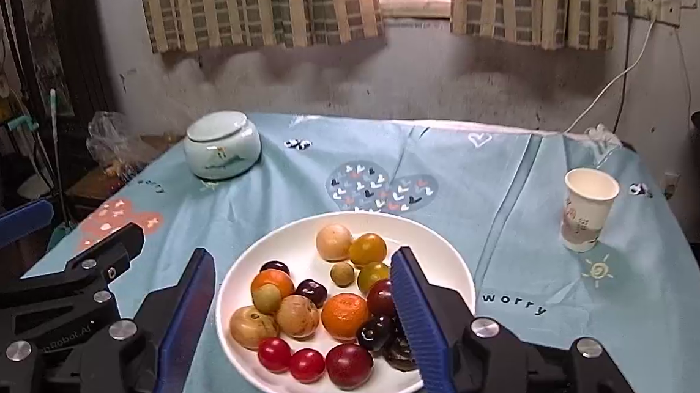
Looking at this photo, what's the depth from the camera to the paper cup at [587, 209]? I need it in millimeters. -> 333 millimeters
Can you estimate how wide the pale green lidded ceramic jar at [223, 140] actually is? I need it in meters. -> 0.13 meters
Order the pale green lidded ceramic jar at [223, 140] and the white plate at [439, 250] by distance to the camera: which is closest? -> the white plate
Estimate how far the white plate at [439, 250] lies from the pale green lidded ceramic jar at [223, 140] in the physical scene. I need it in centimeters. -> 38 centimeters
